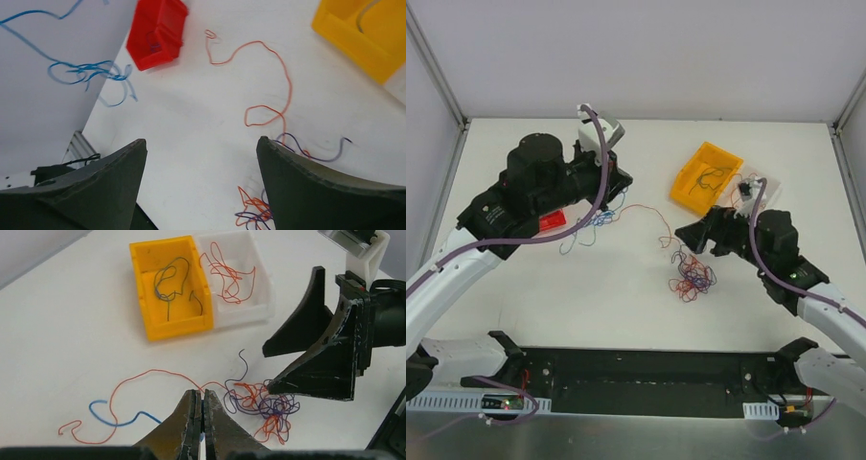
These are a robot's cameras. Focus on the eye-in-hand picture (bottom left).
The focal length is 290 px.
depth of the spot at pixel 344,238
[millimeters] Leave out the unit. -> 257
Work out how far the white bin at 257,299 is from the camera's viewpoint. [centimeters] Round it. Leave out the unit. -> 58
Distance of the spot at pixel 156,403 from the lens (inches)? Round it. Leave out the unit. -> 19
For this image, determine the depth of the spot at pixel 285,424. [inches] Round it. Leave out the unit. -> 19
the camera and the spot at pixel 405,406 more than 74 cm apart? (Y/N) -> N
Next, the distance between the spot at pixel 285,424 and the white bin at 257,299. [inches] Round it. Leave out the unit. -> 10
